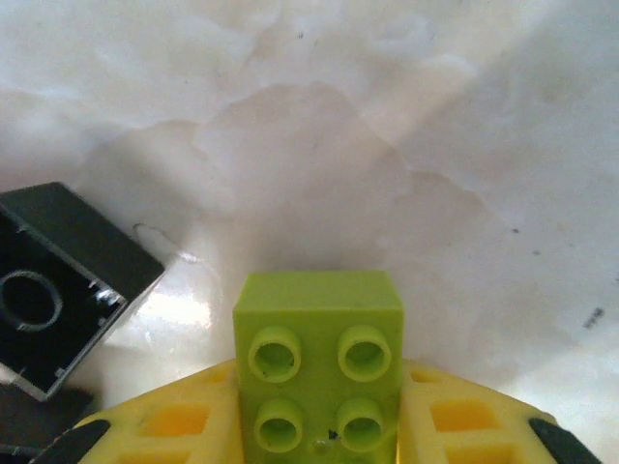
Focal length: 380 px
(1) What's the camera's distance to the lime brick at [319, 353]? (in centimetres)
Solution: 7.3 cm.
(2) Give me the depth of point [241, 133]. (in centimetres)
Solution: 8.7 cm.
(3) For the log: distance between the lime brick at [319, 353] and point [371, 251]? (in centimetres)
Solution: 3.1 cm.
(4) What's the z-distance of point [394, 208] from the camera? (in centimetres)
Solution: 9.1 cm.
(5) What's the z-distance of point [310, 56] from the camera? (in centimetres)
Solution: 8.3 cm.
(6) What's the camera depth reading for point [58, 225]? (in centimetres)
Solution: 7.6 cm.
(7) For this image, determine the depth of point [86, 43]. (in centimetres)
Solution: 8.3 cm.
